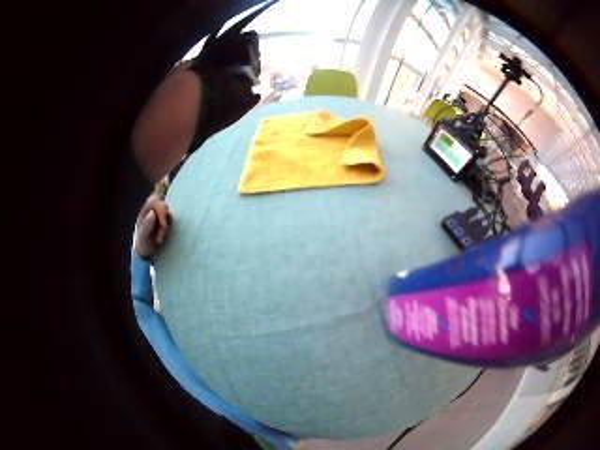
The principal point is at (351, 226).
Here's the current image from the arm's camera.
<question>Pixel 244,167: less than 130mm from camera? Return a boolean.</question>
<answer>False</answer>
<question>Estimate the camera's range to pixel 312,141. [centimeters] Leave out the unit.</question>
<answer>24.8</answer>
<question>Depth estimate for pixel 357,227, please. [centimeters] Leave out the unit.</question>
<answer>18.7</answer>
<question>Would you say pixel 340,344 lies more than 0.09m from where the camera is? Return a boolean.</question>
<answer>True</answer>
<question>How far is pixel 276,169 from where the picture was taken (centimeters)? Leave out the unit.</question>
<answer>20.2</answer>
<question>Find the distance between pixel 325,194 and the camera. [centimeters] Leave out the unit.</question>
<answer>20.3</answer>
